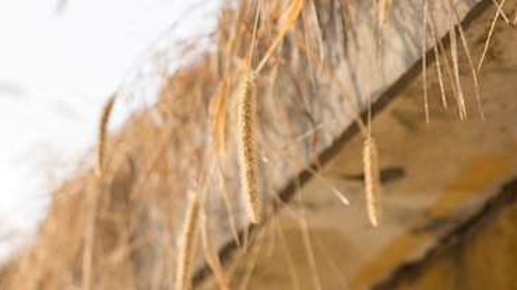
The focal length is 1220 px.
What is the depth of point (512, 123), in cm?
84.6
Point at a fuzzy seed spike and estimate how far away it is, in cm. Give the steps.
Pixel: (249, 152)
Endpoints: (245, 78), (255, 223)
Apparent size = sqrt((255 - 245)^2 + (223 - 78)^2) = 145 px
Real size ≈ 7.8 cm
Depth = focal length * real size / apparent size = 1220 * 7.8 / 145 = 65.6 cm
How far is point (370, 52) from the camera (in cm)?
77.8
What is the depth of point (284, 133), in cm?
86.7
